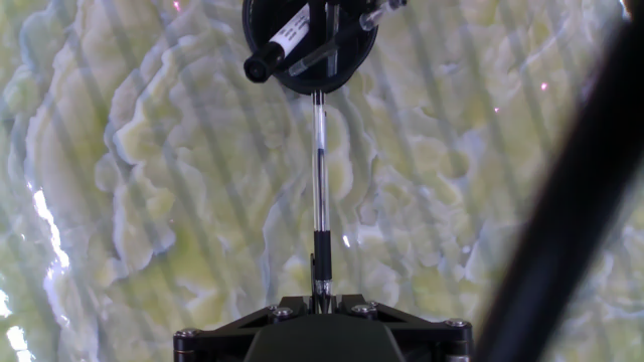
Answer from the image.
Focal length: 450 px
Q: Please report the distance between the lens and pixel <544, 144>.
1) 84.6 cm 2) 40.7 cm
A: 2)
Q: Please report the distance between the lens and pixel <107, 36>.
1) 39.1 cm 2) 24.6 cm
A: 1)
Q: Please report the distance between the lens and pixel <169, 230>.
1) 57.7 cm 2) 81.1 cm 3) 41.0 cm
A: 3)
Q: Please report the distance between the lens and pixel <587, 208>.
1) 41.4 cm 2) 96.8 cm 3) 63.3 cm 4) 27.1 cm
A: 1)
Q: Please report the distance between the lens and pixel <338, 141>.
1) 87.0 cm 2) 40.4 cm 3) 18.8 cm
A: 2)
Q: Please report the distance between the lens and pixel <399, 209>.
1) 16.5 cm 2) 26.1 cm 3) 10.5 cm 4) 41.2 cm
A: 4)
